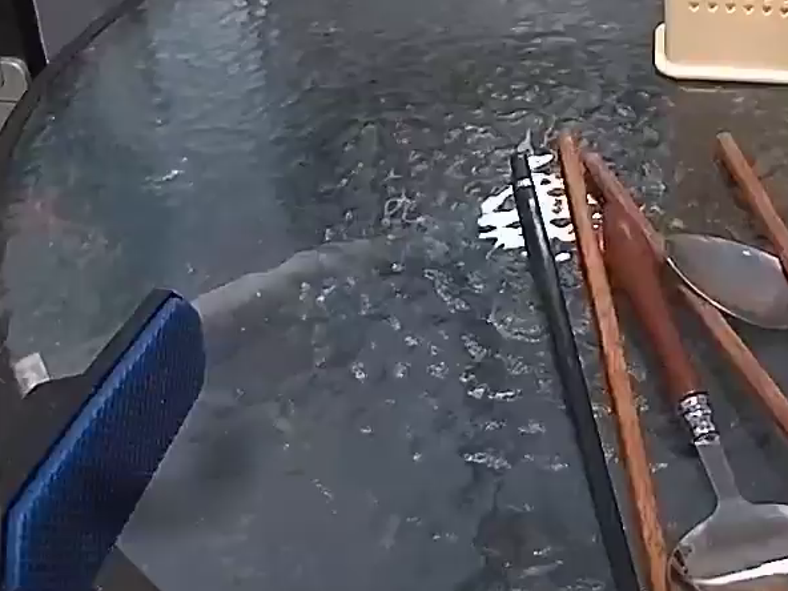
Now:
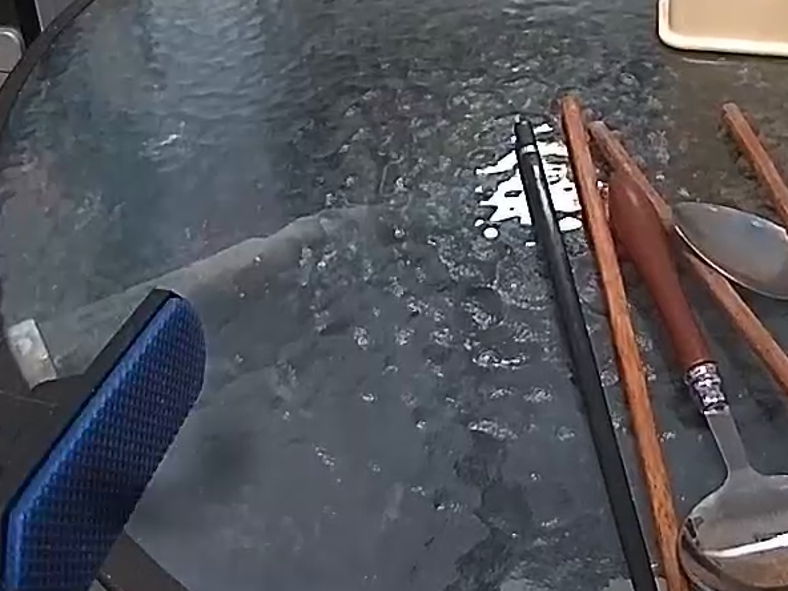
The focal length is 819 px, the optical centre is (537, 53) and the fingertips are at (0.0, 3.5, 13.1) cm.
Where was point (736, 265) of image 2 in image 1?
[728, 296]
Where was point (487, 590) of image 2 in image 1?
out of view
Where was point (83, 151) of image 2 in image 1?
[87, 186]
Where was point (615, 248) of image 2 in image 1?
[609, 280]
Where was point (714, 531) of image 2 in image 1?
[702, 560]
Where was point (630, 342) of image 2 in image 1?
[622, 374]
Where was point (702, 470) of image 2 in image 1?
[692, 499]
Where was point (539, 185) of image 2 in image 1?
[534, 218]
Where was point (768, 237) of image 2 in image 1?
[761, 267]
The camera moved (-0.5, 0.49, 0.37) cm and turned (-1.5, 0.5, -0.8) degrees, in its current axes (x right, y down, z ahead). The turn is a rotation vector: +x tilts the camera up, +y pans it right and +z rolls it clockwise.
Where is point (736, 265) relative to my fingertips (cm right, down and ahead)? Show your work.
Match in image 1: (728, 296)
Lens distortion: small
Corrected for the turn = (728, 296) rotated by (1.5, -0.5, 0.8) degrees = (716, 275)
Parallax in x = 716 - 736 = -20 px
Pixels from centre = 716 - 537 = 179 px
Depth = (focal length × move right - pixels from centre × move ahead) / parallax = (819 × (-0.5) - 179 × 0.37) / (-20) = (-409.5 - 66.23) / (-20) = -475.73 / (-20) = 23.8 cm
Right of the camera ≈ 6.0 cm
Down from the camera ≈ 6.4 cm
Offset = (right, down, depth) - fingertips = (6.0, 6.4, 23.8) - (0.0, 3.5, 13.1) = (6.0, 2.9, 10.7) cm
Is that point where the fingertips would close? no
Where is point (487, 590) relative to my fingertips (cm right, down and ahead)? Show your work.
Match in image 1: out of view, so can't triangulate
Depth ≈ 16.0 cm
Right of the camera ≈ -1.2 cm
Down from the camera ≈ 12.4 cm
Offset = (right, down, depth) - fingertips = (-1.2, 12.4, 16.0) - (0.0, 3.5, 13.1) = (-1.2, 8.9, 2.9) cm
Is that point where the fingertips would close? no
